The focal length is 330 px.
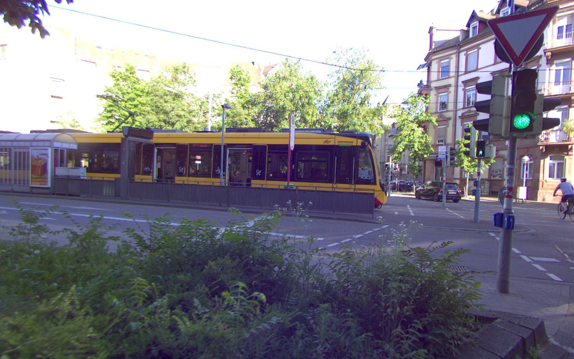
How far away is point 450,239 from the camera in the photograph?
822 cm

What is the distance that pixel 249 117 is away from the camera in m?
38.6

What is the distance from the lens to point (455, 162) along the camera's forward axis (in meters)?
30.3

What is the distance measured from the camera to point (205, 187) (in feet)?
44.3

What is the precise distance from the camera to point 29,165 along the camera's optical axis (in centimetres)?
1643

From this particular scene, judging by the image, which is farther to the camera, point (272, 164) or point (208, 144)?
point (272, 164)

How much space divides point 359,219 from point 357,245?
379 centimetres

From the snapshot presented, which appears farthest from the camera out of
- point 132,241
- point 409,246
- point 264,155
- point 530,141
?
point 530,141

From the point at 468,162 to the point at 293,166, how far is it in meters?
23.1

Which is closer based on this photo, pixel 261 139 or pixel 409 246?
pixel 409 246

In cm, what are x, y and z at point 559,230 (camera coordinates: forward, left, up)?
(976, -823, -147)

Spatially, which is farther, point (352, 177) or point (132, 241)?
point (352, 177)

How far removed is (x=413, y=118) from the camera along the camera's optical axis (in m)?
36.9

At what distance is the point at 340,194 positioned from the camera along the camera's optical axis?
467 inches

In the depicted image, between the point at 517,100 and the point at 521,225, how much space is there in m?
7.59

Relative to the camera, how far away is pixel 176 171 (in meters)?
16.2

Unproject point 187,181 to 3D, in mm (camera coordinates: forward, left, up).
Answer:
(13744, 4145, -73)

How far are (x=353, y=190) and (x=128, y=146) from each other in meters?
12.3

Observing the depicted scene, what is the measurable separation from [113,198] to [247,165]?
669 centimetres

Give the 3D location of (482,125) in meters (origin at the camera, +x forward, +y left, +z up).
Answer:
(4.81, -2.88, 0.77)

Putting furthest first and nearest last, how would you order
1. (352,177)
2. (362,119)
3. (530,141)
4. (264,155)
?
(530,141) → (362,119) → (264,155) → (352,177)

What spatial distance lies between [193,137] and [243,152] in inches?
113

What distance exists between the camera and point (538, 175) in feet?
89.2
